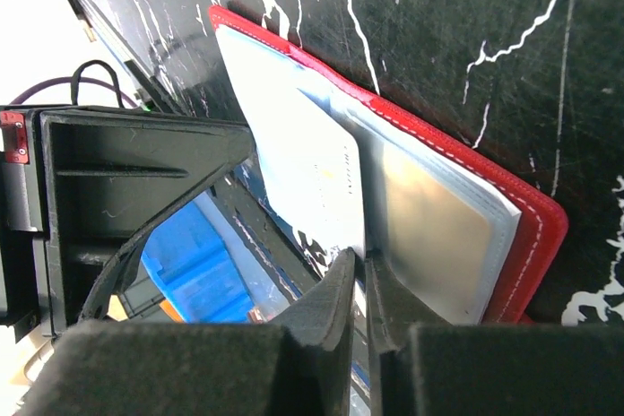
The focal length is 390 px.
gripper has to go left to reach the small red folding card holder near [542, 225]? (Y/N) N
